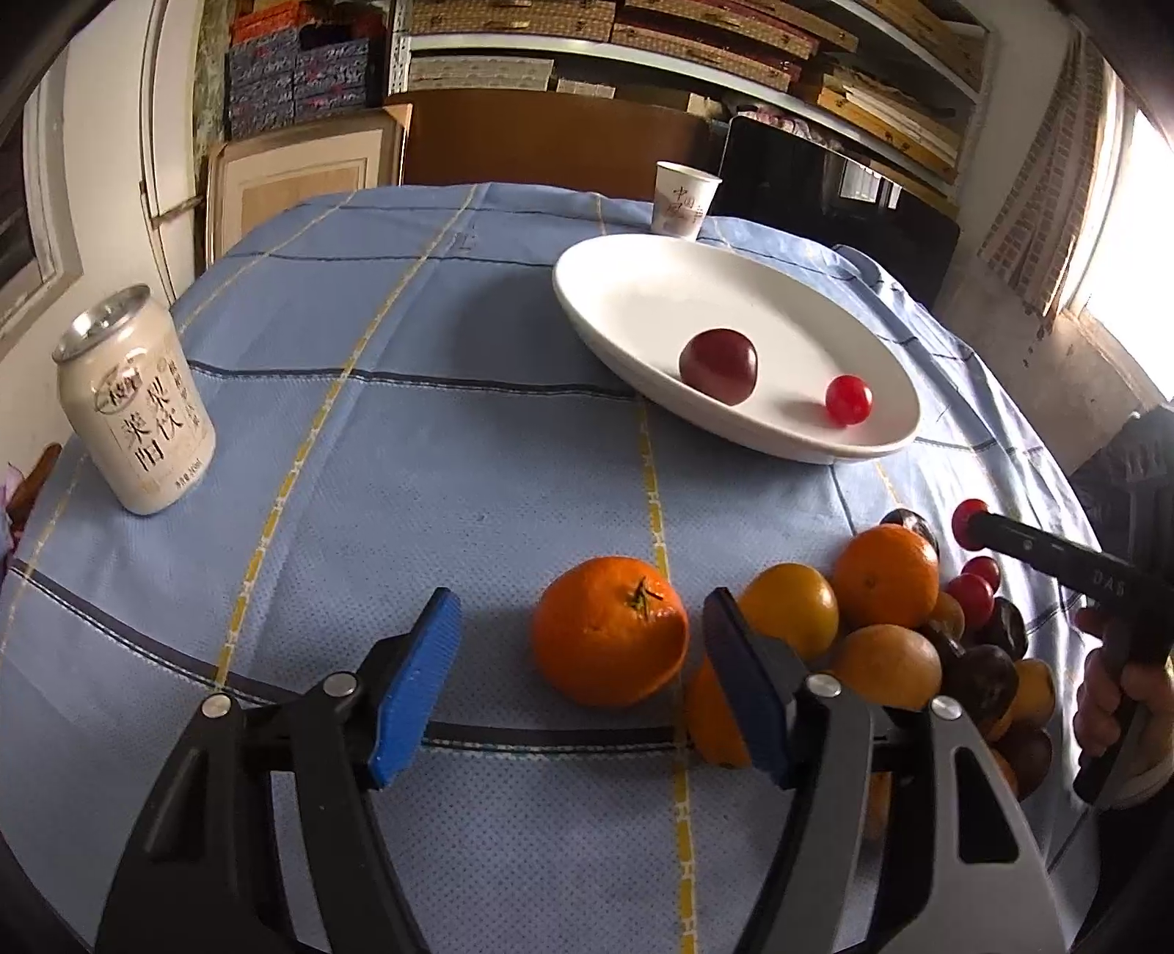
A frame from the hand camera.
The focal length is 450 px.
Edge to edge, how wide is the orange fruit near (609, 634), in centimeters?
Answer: 4.4
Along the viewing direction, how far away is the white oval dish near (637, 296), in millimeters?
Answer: 304
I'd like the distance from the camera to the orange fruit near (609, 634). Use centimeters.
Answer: 11.4
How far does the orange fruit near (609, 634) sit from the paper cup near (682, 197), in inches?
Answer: 17.9
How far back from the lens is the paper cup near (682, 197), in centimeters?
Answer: 39.8
